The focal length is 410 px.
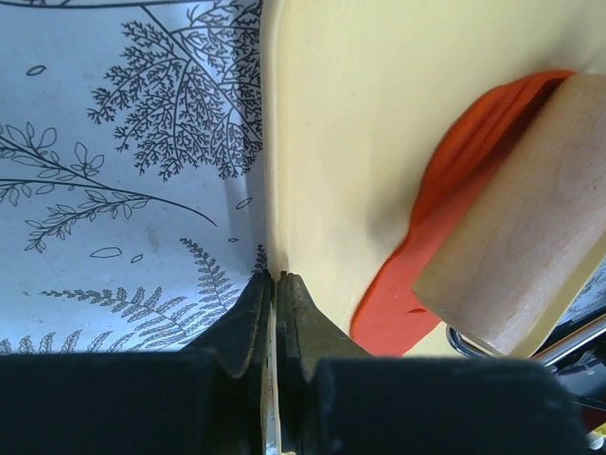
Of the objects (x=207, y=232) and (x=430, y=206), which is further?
(x=430, y=206)

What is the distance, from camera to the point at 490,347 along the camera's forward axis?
137mm

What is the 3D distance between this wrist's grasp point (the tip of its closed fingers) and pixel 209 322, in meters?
0.03

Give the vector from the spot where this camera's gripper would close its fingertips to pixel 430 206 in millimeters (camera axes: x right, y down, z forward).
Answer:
(60, -29, 17)

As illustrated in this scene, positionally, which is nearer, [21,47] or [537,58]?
[21,47]

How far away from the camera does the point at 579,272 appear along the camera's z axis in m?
0.15

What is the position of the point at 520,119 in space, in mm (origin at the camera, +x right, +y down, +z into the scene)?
(81, -40, 155)

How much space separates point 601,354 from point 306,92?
42.9cm

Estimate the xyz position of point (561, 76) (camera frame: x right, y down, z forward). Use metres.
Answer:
(0.093, -0.054, 0.150)

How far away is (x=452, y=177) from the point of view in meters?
0.16

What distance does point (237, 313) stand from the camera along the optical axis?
9.9 centimetres

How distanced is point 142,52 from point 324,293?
116 mm

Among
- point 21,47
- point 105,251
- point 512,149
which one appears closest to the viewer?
point 21,47

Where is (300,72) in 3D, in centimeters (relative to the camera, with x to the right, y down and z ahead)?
(-0.1, -4.2, 11.0)

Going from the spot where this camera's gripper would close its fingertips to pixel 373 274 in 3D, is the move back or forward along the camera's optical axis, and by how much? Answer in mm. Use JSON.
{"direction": "forward", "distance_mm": 31}

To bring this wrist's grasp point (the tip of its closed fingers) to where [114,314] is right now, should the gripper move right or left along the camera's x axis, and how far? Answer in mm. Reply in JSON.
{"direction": "left", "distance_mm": 55}

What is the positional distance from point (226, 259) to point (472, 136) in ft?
0.33

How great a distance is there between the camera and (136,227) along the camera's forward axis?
0.12 meters

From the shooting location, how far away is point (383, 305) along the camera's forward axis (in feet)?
0.65

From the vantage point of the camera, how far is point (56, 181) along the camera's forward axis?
9.9cm

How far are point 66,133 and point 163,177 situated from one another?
0.03 m

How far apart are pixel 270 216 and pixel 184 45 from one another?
0.06 meters

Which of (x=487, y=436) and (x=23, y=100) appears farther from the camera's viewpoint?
(x=23, y=100)

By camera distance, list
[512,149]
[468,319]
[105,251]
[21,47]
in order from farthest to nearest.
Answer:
[512,149] > [468,319] > [105,251] > [21,47]

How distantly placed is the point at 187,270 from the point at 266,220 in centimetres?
3.2

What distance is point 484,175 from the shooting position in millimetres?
167

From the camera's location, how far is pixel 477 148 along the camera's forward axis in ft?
0.51
